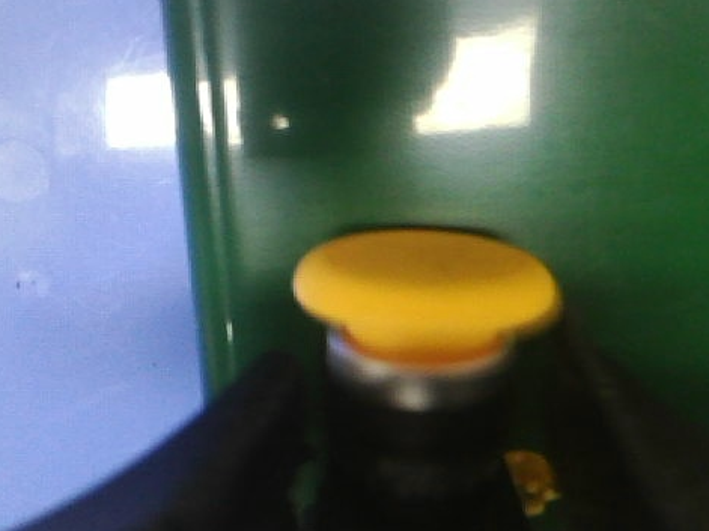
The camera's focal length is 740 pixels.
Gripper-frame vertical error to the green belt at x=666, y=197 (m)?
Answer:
up by 0.034 m
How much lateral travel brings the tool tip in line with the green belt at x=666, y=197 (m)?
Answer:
right by 0.040 m
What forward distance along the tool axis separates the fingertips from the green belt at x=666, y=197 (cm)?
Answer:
1.7 cm
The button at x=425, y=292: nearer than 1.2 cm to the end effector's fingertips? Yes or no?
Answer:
no
